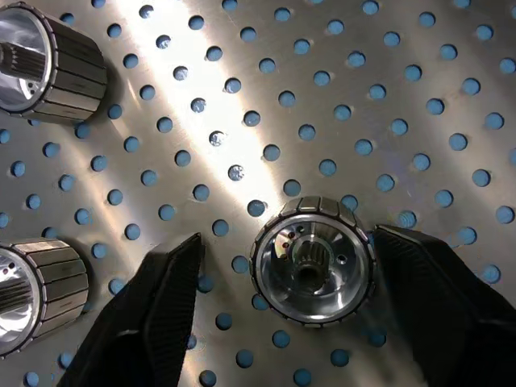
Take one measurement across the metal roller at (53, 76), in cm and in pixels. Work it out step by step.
Real size ≈ 3.4 cm
Endpoints: (53, 19), (53, 122)
Size in the image = 122 - 19 = 103 px
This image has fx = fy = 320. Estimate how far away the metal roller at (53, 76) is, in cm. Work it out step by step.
Distance from the camera = focal length * real size / size in the image = 320 * 3.4 / 103 = 10.6 cm
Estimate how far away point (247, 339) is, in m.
0.11
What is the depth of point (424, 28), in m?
0.11
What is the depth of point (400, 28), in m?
0.11
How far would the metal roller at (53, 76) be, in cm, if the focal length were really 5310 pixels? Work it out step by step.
Distance from the camera = focal length * real size / size in the image = 5310 * 3.4 / 103 = 175.3 cm
